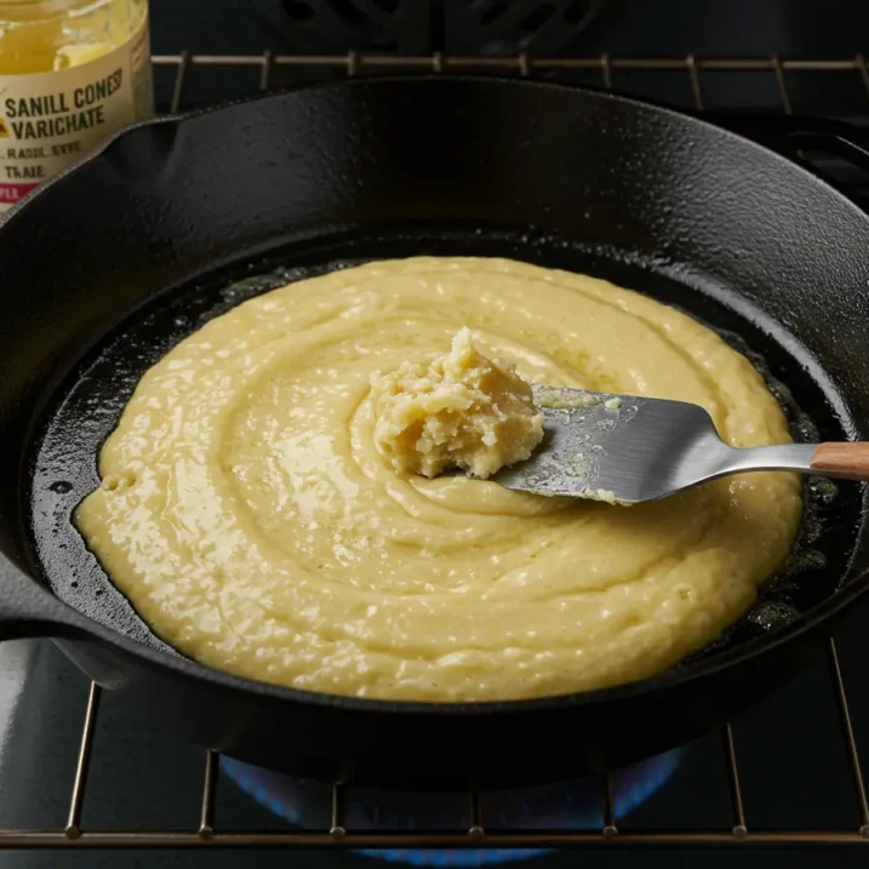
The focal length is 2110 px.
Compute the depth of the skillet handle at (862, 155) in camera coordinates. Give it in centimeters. 60.2
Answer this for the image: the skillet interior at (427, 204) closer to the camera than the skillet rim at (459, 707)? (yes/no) no
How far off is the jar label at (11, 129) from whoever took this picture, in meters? 0.598
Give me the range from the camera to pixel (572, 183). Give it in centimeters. 64.9
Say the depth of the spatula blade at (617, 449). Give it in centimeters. 54.4
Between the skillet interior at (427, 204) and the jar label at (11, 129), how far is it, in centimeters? 13.3
